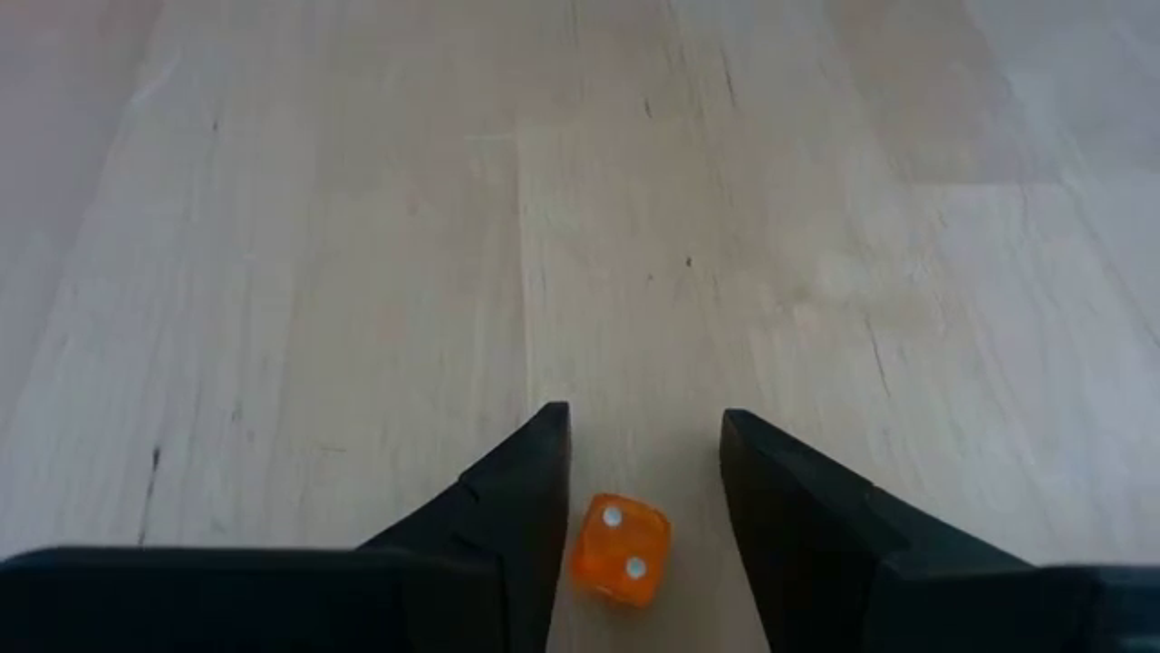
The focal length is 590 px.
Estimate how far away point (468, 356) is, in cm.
12.6
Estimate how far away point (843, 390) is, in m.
0.122
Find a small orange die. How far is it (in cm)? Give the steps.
Location: (622, 541)
Endpoints: (607, 595), (638, 500)
Size in the image = √((638 - 607)² + (595 - 500)²) = 100 px
True size ≈ 1.5 cm
Depth = focal length · true size / size in the image = 590 · 1.5 / 100 = 8.8 cm
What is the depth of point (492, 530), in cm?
6.2
